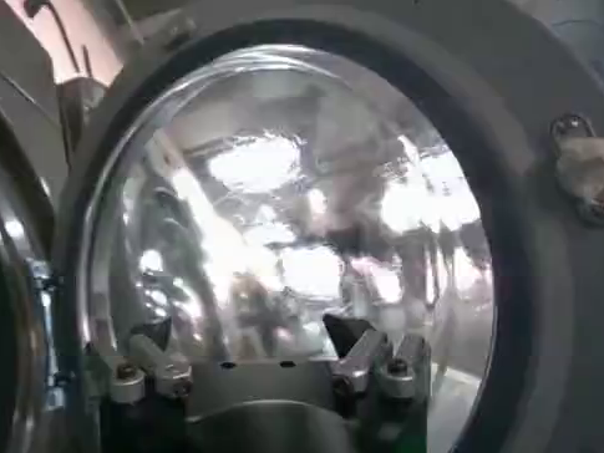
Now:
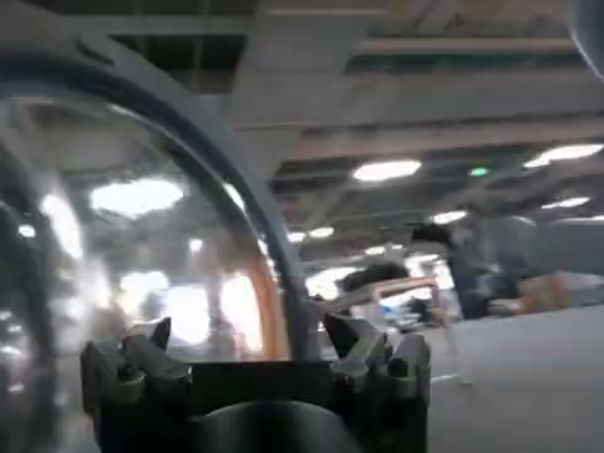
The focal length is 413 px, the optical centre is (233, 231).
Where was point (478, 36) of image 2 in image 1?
out of view
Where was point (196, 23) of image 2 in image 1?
out of view
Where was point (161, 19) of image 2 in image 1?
out of view
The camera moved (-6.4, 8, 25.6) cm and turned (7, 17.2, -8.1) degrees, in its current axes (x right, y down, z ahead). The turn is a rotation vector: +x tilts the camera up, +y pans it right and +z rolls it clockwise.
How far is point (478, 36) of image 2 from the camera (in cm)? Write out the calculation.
Match in image 1: out of view, so can't triangulate
Depth by eye ~ 460.9 cm
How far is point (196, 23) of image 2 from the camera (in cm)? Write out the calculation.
Match in image 1: out of view, so can't triangulate
Depth by eye ~ 416.7 cm
